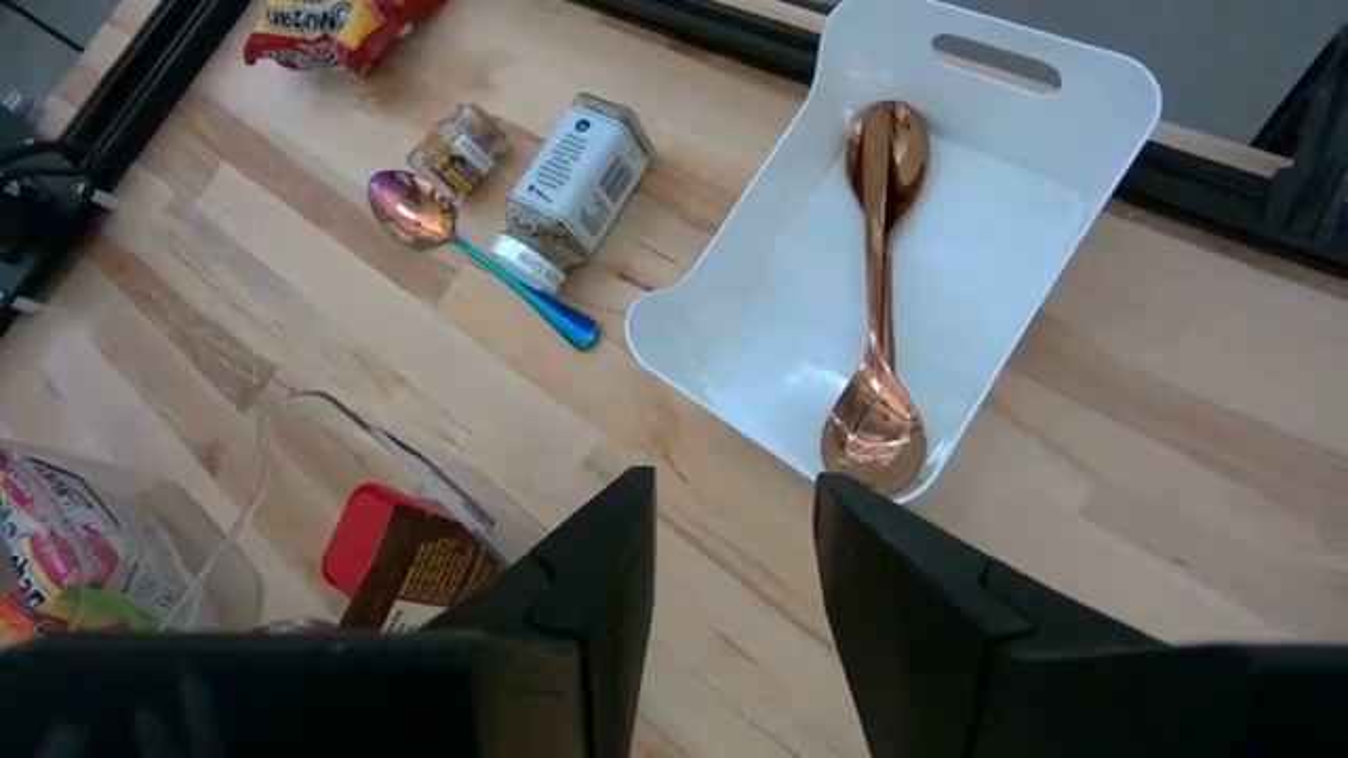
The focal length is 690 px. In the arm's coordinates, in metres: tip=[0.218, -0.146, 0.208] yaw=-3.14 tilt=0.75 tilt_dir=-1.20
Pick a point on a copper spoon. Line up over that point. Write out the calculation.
Copper spoon: at (873, 445)
Spot straight below the gripper: (855, 578)
Gap right in the picture ≈ 0.015 m
Gap up in the picture ≈ 0.046 m
Picture right, in the arm's axes = (cos(yaw), sin(yaw)) = (cos(-3.14), sin(-3.14)) = (-1.000, -0.002)
Picture up, in the arm's axes = (-sin(yaw), cos(yaw)) = (0.002, -1.000)
Move = gap right * picture right + gap up * picture up = 0.015 * (-1.000, -0.002) + 0.046 * (0.002, -1.000) = (-0.015, -0.046) m
Goal = tip + move = (0.218, -0.146) + (-0.015, -0.046) = (0.203, -0.192) m
Distance to move = sqrt((-0.015)^2 + (-0.046)^2) = 0.048 m
Lined up before the move (within 0.02 m)? 0.048 >= 0.02, so no
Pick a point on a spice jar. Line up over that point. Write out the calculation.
Spice jar: at (592, 161)
Spot straight below the gripper: (855, 578)
Gap right in the picture ≈ -0.118 m
Gap up in the picture ≈ 0.217 m
Picture right, in the arm's axes = (cos(yaw), sin(yaw)) = (cos(-3.14), sin(-3.14)) = (-1.000, -0.002)
Picture up, in the arm's axes = (-sin(yaw), cos(yaw)) = (0.002, -1.000)
Move = gap right * picture right + gap up * picture up = -0.118 * (-1.000, -0.002) + 0.217 * (0.002, -1.000) = (0.118, -0.217) m
Goal = tip + move = (0.218, -0.146) + (0.118, -0.217) = (0.336, -0.363) m
Distance to move = sqrt(0.118^2 + (-0.217)^2) = 0.247 m
Lined up before the move (within 0.02 m)? 0.247 >= 0.02, so no
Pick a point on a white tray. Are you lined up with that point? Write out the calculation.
White tray: at (746, 335)
Spot straight below the gripper: (855, 578)
Gap right in the picture ≈ -0.045 m
Gap up in the picture ≈ 0.121 m
Picture right, in the arm's axes = (cos(yaw), sin(yaw)) = (cos(-3.14), sin(-3.14)) = (-1.000, -0.002)
Picture up, in the arm's axes = (-sin(yaw), cos(yaw)) = (0.002, -1.000)
Move = gap right * picture right + gap up * picture up = -0.045 * (-1.000, -0.002) + 0.121 * (0.002, -1.000) = (0.045, -0.121) m
Goal = tip + move = (0.218, -0.146) + (0.045, -0.121) = (0.263, -0.267) m
Distance to move = sqrt(0.045^2 + (-0.121)^2) = 0.129 m
Lined up (within 0.02 m)? 0.129 >= 0.02, so no
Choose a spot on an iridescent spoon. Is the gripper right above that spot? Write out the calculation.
Iridescent spoon: at (418, 217)
Spot straight below the gripper: (855, 578)
Gap right in the picture ≈ -0.248 m
Gap up in the picture ≈ 0.220 m
Picture right, in the arm's axes = (cos(yaw), sin(yaw)) = (cos(-3.14), sin(-3.14)) = (-1.000, -0.002)
Picture up, in the arm's axes = (-sin(yaw), cos(yaw)) = (0.002, -1.000)
Move = gap right * picture right + gap up * picture up = -0.248 * (-1.000, -0.002) + 0.220 * (0.002, -1.000) = (0.248, -0.220) m
Goal = tip + move = (0.218, -0.146) + (0.248, -0.220) = (0.466, -0.366) m
Distance to move = sqrt(0.248^2 + (-0.220)^2) = 0.332 m
Lined up (within 0.02 m)? 0.332 >= 0.02, so no
